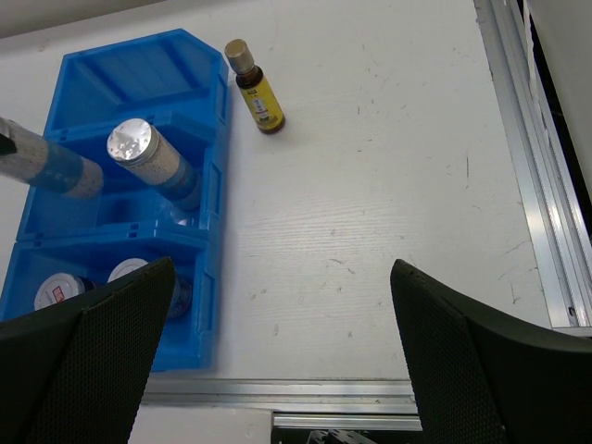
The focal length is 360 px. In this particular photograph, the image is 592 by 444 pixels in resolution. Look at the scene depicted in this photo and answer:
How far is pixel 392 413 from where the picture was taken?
0.397 m

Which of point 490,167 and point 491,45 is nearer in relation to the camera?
point 490,167

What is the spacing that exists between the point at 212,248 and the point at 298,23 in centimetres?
41.9

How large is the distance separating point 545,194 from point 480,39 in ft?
0.821

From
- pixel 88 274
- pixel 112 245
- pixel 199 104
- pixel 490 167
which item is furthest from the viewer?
pixel 199 104

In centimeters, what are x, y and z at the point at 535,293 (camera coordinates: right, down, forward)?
(26.9, 8.1, 40.1)

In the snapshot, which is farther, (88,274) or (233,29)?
(233,29)

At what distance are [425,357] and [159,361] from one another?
1.190 feet

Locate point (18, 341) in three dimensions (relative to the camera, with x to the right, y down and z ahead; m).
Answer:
(-0.053, 0.023, 0.068)

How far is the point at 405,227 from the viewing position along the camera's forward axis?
461 millimetres

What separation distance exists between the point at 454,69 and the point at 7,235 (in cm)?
76.1

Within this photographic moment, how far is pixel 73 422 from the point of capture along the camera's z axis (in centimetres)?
8.4

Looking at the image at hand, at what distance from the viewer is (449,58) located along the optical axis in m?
0.531

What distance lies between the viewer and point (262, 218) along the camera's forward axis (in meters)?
0.511

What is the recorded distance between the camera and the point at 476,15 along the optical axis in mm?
552

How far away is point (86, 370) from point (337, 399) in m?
0.378

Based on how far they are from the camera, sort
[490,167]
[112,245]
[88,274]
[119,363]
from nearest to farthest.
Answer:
[119,363], [112,245], [490,167], [88,274]

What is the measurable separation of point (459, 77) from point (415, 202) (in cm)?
20.4

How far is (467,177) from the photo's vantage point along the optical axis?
0.465m

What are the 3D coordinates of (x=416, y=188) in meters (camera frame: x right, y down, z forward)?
(0.158, -0.044, 0.475)

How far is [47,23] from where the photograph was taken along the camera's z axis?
0.790 meters

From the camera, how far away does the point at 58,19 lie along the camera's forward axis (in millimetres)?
780

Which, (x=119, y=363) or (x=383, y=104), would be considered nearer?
(x=119, y=363)
